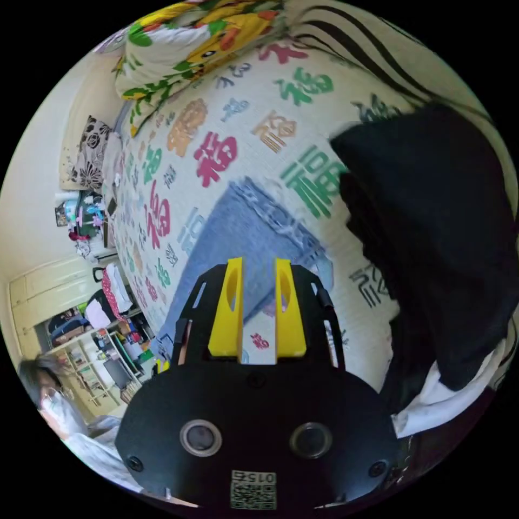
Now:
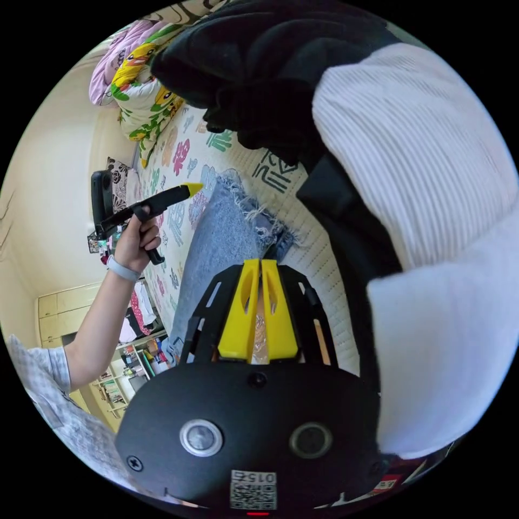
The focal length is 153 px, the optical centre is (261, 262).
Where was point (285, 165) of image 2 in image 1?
[385, 286]
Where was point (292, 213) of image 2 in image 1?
[371, 323]
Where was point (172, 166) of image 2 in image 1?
[193, 163]
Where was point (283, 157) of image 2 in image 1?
[393, 290]
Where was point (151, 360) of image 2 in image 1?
[123, 341]
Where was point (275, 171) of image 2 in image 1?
[375, 286]
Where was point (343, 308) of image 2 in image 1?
[372, 372]
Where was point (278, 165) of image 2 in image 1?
[379, 282]
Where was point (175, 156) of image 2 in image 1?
[200, 150]
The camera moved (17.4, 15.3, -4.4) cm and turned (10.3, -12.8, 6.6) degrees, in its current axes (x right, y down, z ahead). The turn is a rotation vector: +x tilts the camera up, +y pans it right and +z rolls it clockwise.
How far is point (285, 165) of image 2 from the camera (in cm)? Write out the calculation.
In image 1: (385, 286)
Lens distortion: too large to triangulate
Estimated depth ≈ 16.1 cm
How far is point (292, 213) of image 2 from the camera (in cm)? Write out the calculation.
In image 1: (371, 323)
Lens distortion: too large to triangulate
Estimated depth ≈ 16.8 cm
